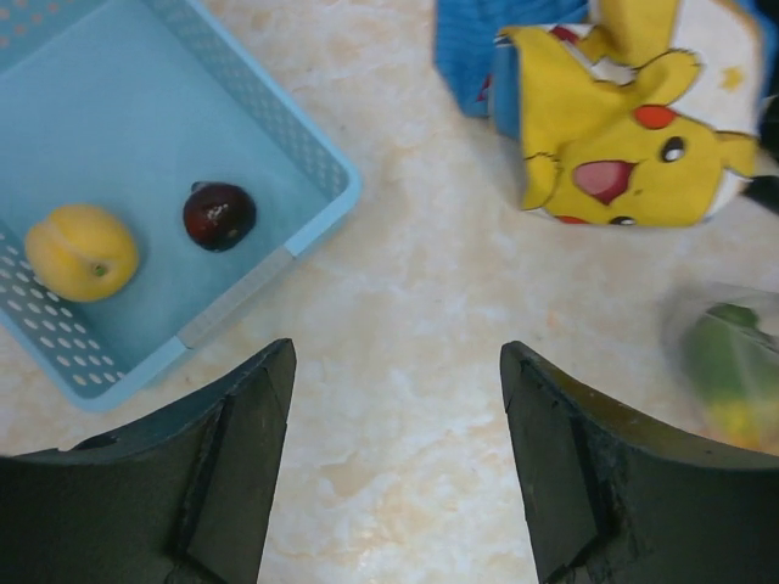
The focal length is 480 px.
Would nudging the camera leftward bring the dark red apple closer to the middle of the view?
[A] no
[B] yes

[B] yes

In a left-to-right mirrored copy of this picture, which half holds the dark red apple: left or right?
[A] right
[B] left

[A] right

